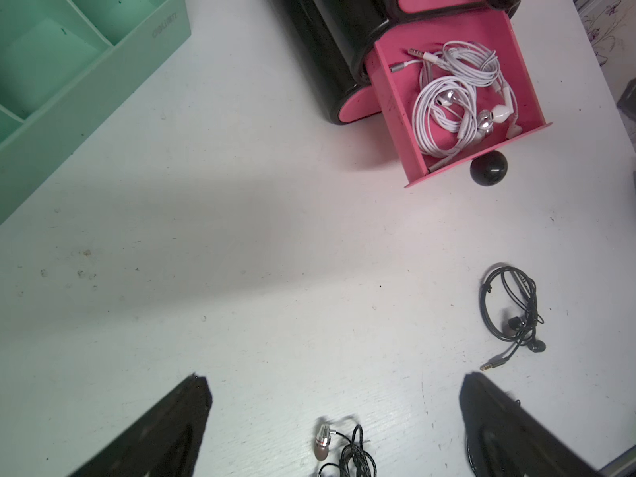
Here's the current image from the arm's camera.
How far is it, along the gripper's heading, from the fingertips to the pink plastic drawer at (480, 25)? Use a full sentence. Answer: For the fingertips to be even with the pink plastic drawer at (480, 25), the arm must advance 27.3 centimetres.
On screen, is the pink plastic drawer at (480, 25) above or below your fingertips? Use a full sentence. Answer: In the image, the pink plastic drawer at (480, 25) is above the fingertips.
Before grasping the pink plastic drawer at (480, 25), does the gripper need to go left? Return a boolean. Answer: False
